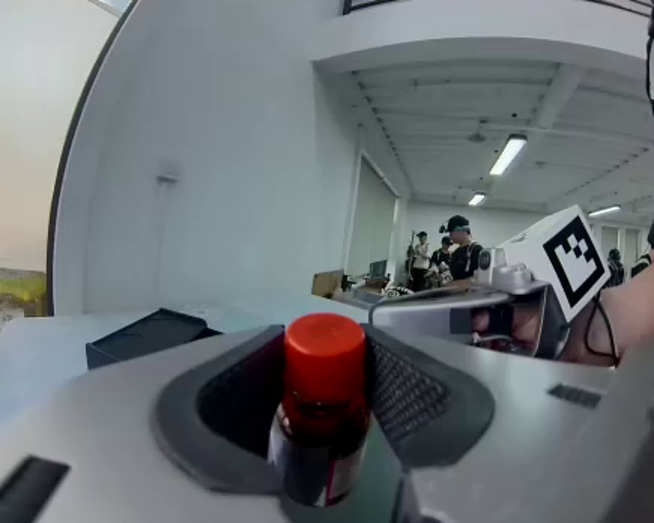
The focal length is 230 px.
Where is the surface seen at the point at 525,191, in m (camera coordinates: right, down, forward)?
(3.692, -1.117, 3.322)

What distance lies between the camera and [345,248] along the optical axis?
238.4 cm

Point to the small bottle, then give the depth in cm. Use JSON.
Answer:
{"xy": [323, 412], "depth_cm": 10.7}

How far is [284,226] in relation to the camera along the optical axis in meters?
1.456

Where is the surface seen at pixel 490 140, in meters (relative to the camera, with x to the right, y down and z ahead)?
(2.069, -1.403, 2.217)

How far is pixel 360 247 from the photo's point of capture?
3222 mm

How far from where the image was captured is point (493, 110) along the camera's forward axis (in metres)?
1.648

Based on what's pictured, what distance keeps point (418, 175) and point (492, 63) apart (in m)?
2.953

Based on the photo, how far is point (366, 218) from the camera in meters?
3.276

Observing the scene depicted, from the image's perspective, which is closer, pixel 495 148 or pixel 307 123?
pixel 307 123

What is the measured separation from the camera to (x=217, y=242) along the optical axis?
1019 mm

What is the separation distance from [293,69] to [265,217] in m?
1.007

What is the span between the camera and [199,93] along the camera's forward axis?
27.91 inches

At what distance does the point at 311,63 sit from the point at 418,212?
4239 millimetres

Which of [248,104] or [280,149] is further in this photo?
[280,149]

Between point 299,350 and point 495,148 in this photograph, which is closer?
point 299,350

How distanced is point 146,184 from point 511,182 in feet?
15.450

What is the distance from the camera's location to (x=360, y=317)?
37.89 inches
